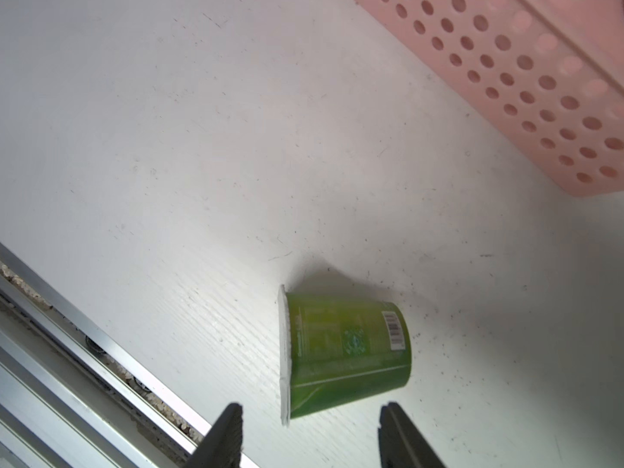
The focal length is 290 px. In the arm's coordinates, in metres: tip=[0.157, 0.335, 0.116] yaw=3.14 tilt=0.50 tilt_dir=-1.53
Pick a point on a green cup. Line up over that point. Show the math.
Green cup: at (345, 339)
Spot straight below the gripper: (313, 370)
Gap right in the image ≈ 0.016 m
Gap up in the image ≈ 0.010 m
Image right, in the arm's axes = (cos(yaw), sin(yaw)) = (cos(3.14), sin(3.14)) = (-1.000, 0.002)
Image up, in the arm's axes = (-sin(yaw), cos(yaw)) = (-0.002, -1.000)
Move = gap right × image right + gap up × image up = 0.016 × (-1.000, 0.002) + 0.010 × (-0.002, -1.000) = (-0.016, -0.010) m
New position = tip + move = (0.157, 0.335) + (-0.016, -0.010) = (0.141, 0.325) m
Length of the move = √((-0.016)² + (-0.010)²) = 0.019 m
Lined up already (within 0.02 m)? 0.019 < 0.02, so yes
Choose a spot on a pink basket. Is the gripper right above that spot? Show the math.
Pink basket: at (604, 100)
Spot straight below the gripper: (313, 370)
Gap right in the image ≈ 0.137 m
Gap up in the image ≈ 0.119 m
Image right, in the arm's axes = (cos(yaw), sin(yaw)) = (cos(3.14), sin(3.14)) = (-1.000, 0.002)
Image up, in the arm's axes = (-sin(yaw), cos(yaw)) = (-0.002, -1.000)
Move = gap right × image right + gap up × image up = 0.137 × (-1.000, 0.002) + 0.119 × (-0.002, -1.000) = (-0.137, -0.119) m
New position = tip + move = (0.157, 0.335) + (-0.137, -0.119) = (0.020, 0.216) m
Length of the move = √((-0.137)² + (-0.119)²) = 0.181 m
Lined up (within 0.02 m)? 0.181 ≥ 0.02, so no
